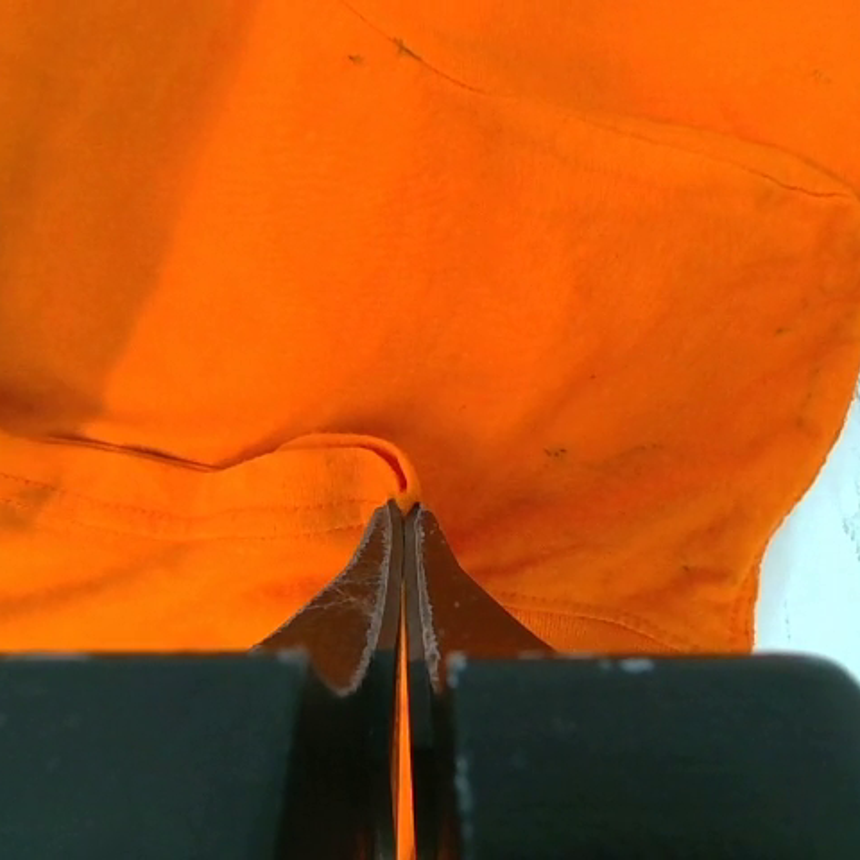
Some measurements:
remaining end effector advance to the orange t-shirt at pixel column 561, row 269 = 5 cm.
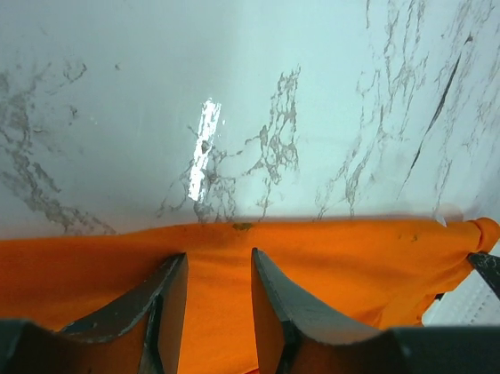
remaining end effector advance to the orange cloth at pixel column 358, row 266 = 5 cm.
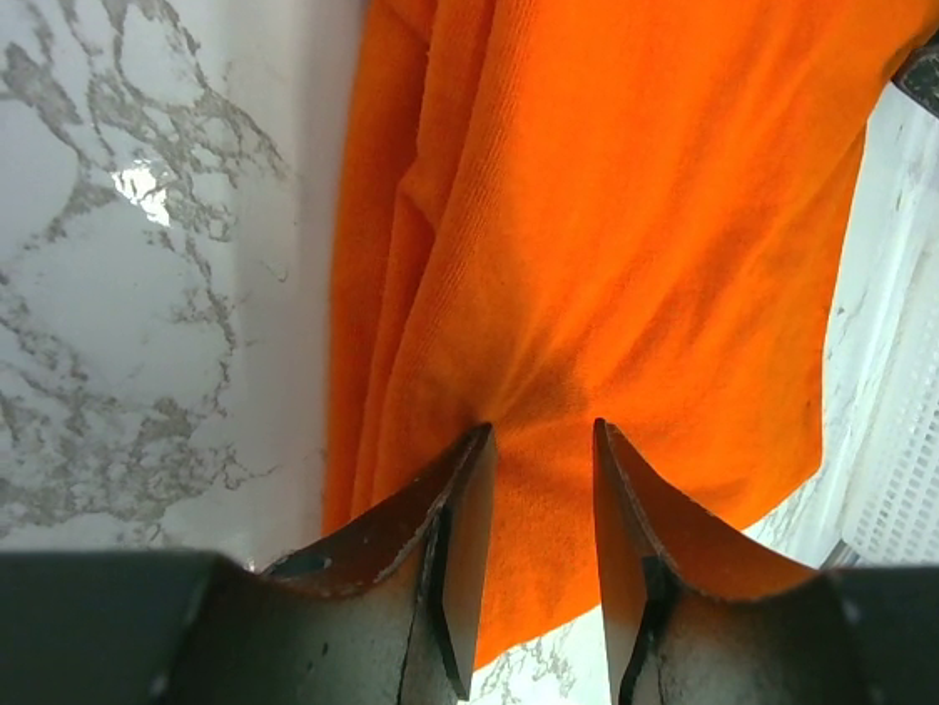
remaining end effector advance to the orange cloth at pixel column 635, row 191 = 5 cm.
